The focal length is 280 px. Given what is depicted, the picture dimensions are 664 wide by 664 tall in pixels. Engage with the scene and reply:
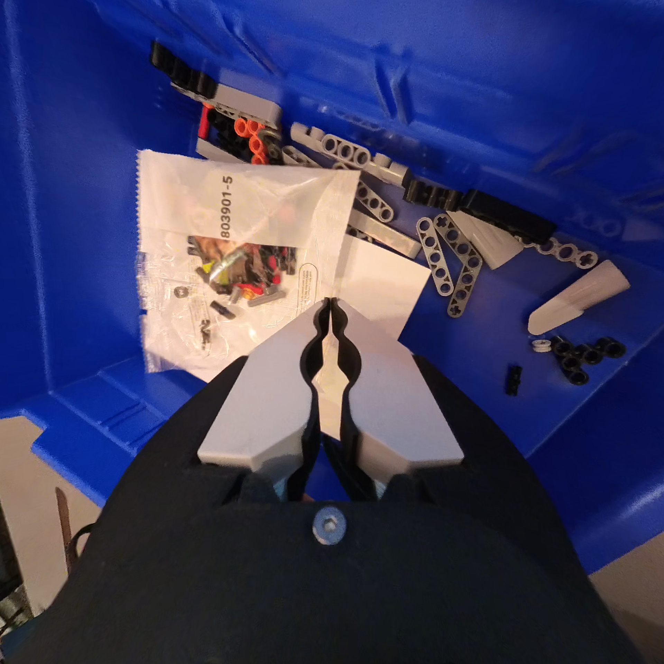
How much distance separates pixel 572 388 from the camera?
13.8 centimetres

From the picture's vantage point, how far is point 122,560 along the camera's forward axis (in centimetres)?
4.8

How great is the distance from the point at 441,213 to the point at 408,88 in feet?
0.23

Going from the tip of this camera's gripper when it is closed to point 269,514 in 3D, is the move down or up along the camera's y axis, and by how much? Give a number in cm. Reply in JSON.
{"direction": "down", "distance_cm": 4.9}

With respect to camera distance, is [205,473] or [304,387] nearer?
[205,473]

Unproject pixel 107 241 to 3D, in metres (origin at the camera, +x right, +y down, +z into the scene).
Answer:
(-0.129, -0.052, 0.160)

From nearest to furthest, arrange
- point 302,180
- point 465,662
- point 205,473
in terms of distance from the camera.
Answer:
point 465,662
point 205,473
point 302,180

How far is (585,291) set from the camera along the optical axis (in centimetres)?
12.0

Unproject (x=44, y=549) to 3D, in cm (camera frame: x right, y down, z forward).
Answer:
(-47.2, 35.7, 45.8)

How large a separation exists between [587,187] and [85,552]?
0.470 ft

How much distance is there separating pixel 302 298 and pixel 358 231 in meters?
0.05

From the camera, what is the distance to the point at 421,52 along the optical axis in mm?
58

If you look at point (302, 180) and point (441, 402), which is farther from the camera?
point (302, 180)

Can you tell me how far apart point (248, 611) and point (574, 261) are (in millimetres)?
159

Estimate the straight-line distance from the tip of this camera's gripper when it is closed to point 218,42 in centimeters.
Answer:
10.7

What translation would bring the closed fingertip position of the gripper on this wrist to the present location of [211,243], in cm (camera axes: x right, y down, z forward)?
(-6.9, -3.5, 0.7)

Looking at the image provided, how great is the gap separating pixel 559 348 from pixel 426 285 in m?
0.07

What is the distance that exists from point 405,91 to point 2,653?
1054mm

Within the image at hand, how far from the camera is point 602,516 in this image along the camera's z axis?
0.356 feet

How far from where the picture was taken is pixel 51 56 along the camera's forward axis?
0.11 metres

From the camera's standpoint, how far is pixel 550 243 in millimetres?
124

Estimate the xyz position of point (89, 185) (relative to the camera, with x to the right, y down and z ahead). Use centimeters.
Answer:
(-12.2, -7.4, 14.0)

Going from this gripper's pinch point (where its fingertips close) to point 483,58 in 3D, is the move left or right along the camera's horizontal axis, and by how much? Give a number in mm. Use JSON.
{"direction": "right", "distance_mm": 29}

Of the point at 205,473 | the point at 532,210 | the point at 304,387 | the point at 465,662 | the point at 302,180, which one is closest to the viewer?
the point at 465,662

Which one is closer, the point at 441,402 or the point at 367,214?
the point at 441,402

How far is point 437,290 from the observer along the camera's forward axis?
0.482ft

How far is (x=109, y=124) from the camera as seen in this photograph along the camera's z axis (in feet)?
0.44
